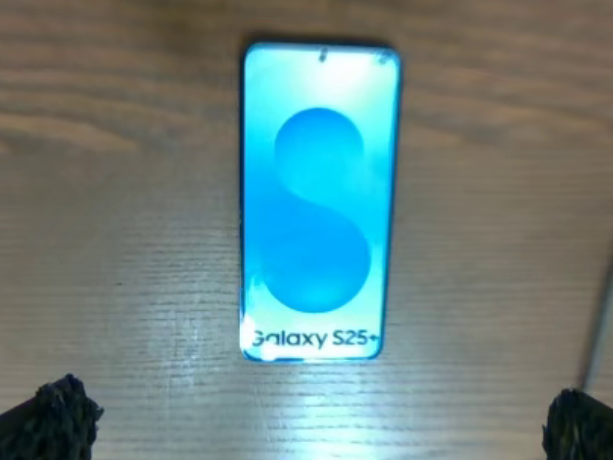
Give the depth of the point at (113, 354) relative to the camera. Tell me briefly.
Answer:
The point at (113, 354) sits about 25.9 cm away.
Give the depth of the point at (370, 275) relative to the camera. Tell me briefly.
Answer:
The point at (370, 275) sits about 25.2 cm away.
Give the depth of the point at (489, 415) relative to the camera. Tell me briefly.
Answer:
The point at (489, 415) sits about 28.7 cm away.
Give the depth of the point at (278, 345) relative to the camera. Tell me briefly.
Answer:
The point at (278, 345) sits about 25.7 cm away.
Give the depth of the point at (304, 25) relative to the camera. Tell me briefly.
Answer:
The point at (304, 25) sits about 23.3 cm away.
